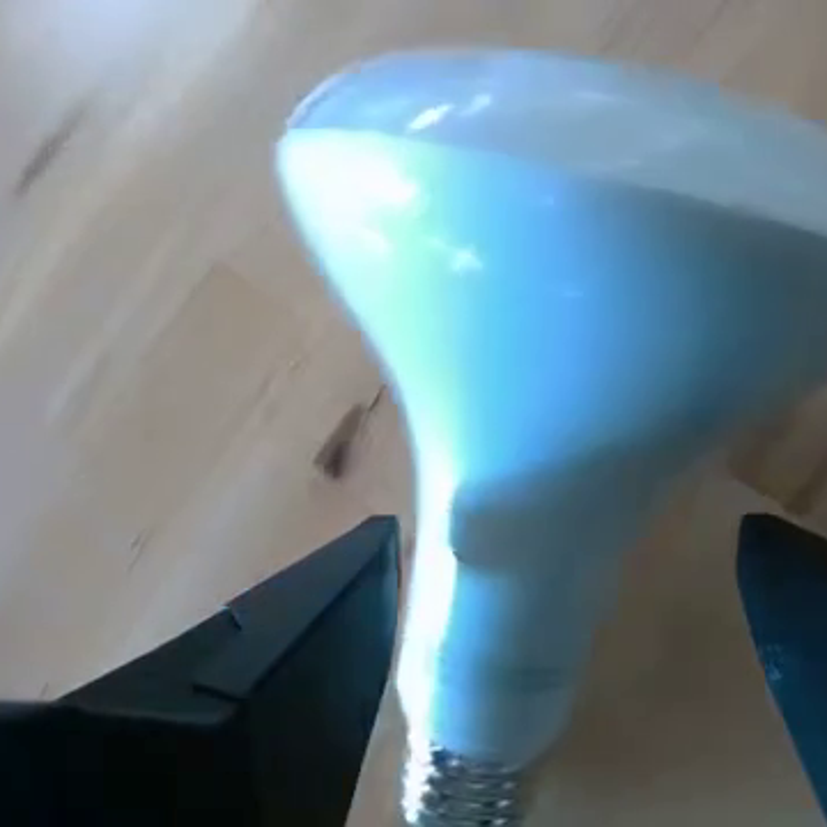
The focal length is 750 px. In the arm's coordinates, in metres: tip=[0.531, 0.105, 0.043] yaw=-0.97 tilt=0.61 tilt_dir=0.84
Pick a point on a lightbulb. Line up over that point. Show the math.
Lightbulb: pixel (580, 368)
Spot straight below the gripper: (581, 549)
Gap right in the picture ≈ 0.002 m
Gap up in the picture ≈ 0.018 m
Picture right, in the arm's axes = (cos(yaw), sin(yaw)) = (cos(-0.97), sin(-0.97)) = (0.565, -0.825)
Picture up, in the arm's axes = (-sin(yaw), cos(yaw)) = (0.825, 0.565)
Move = gap right * picture right + gap up * picture up = 0.002 * (0.565, -0.825) + 0.018 * (0.825, 0.565) = (0.016, 0.009) m
New position = tip + move = (0.531, 0.105) + (0.016, 0.009) = (0.547, 0.114) m
Length of the move = sqrt(0.016^2 + 0.009^2) = 0.018 m
Lined up before the move (within 0.02 m)? 0.018 < 0.02, so yes
